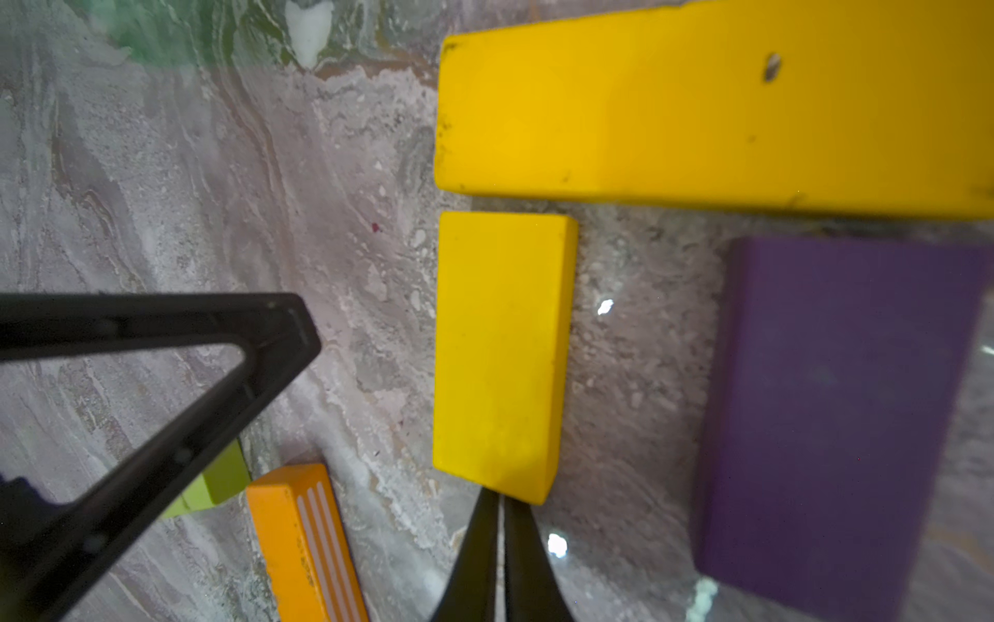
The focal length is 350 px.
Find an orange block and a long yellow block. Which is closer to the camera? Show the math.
Orange block: pixel (301, 539), depth ~ 11.7 cm
Long yellow block: pixel (699, 107), depth ~ 5.7 cm
Comparison: 5.7 < 11.7
Closer: long yellow block
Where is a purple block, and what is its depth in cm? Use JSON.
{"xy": [834, 415], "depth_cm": 5.5}
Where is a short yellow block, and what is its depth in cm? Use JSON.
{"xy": [500, 350], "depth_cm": 7.8}
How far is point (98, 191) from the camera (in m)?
0.174
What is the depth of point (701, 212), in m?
0.072
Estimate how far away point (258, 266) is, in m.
0.131
